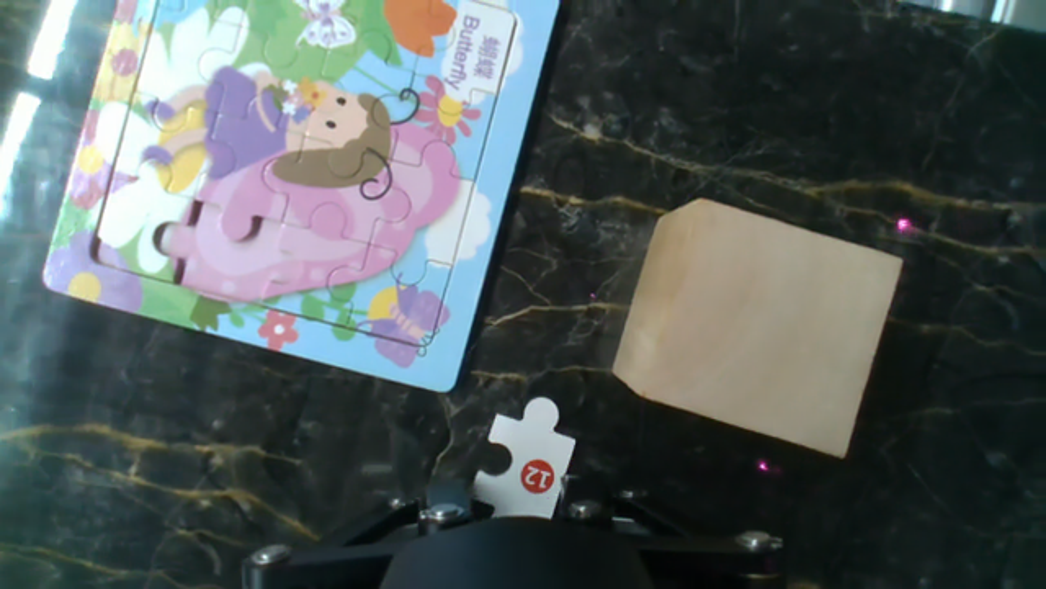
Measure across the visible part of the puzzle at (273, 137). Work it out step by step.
Real span ~ 14.8 cm
Opposite edges: (95, 90), (506, 200)
Span in the image = sqrt((506 - 95)**2 + (200 - 90)**2) = 425 px
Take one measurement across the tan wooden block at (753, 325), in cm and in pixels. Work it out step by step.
Real span ~ 5.7 cm
Opposite edges: (725, 423), (784, 225)
Span in the image = sqrt((784 - 725)**2 + (423 - 225)**2) = 207 px
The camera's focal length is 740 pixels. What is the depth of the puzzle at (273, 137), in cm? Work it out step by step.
Distance from the camera = focal length * real span / span in the image = 740 * 14.8 / 425 = 25.8 cm
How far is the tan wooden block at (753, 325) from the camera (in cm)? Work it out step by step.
Distance from the camera = focal length * real span / span in the image = 740 * 5.7 / 207 = 20.4 cm
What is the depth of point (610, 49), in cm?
26.5
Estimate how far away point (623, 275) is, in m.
0.265
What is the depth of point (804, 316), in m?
0.205
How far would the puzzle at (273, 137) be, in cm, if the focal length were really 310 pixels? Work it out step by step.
Distance from the camera = focal length * real span / span in the image = 310 * 14.8 / 425 = 10.8 cm
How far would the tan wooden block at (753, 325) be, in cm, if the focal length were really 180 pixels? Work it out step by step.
Distance from the camera = focal length * real span / span in the image = 180 * 5.7 / 207 = 5.0 cm
